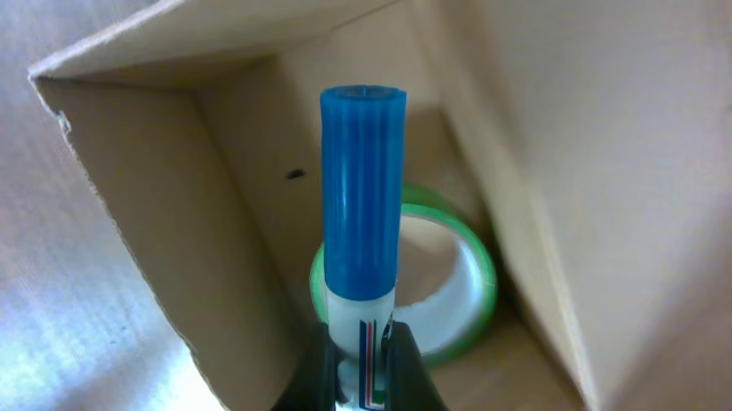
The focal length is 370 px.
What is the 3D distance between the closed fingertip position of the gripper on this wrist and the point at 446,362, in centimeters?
13.4

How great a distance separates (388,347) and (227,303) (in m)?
0.128

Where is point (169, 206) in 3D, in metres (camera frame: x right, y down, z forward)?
(-0.086, 0.001, 0.164)

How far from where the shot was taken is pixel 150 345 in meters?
0.260

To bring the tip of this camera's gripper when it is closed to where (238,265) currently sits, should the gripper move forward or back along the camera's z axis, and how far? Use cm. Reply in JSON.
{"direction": "forward", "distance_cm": 10.8}

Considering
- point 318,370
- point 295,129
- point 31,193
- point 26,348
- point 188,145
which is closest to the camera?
point 318,370

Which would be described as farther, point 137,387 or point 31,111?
point 137,387

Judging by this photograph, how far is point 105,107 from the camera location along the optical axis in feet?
0.475

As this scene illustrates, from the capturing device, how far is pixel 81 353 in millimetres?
265

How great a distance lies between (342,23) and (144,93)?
0.105 meters

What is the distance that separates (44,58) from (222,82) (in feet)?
0.349

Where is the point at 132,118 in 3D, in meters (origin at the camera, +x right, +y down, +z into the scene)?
(-0.099, -0.037, 0.158)

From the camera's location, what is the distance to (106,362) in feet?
0.873

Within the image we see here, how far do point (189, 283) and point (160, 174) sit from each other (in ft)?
0.166

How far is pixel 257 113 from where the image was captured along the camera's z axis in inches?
8.40

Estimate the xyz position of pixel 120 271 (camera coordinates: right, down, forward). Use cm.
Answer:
(-16.2, 4.5, 24.6)

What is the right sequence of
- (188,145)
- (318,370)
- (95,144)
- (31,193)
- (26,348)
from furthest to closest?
(26,348), (31,193), (188,145), (95,144), (318,370)

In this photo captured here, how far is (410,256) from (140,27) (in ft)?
0.574

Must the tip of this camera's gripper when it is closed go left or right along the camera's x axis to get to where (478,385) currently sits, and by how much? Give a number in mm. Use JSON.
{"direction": "right", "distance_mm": 59}

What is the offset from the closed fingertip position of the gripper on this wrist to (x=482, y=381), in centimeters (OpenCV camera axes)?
(6.1, 5.5, 9.2)

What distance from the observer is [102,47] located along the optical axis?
0.405 ft

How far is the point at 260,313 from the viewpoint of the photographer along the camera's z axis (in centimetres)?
20.8

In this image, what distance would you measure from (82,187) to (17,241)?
0.065 metres

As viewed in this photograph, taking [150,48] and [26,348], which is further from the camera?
[26,348]

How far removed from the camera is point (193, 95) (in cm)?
21.1

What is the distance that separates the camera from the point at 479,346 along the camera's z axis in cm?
20.9

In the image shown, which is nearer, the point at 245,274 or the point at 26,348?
the point at 245,274
